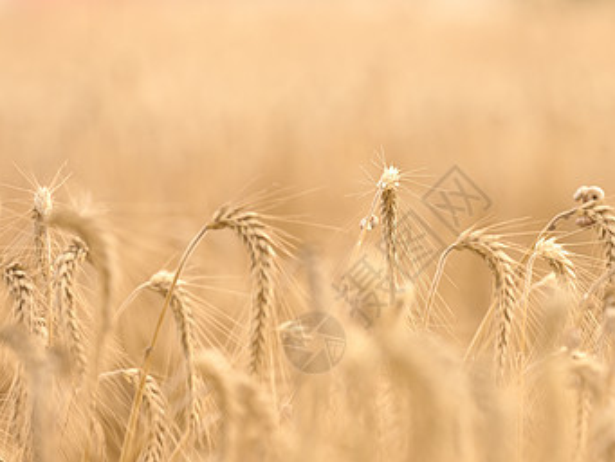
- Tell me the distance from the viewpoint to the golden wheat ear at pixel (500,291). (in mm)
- approx. 770 millimetres
